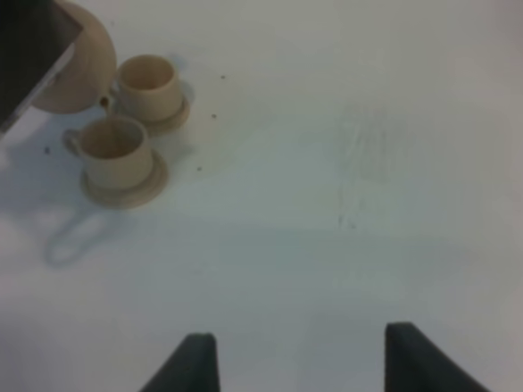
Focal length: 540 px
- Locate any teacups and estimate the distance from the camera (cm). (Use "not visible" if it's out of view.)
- (114, 150), 46.6 cm
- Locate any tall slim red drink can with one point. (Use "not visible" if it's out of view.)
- not visible
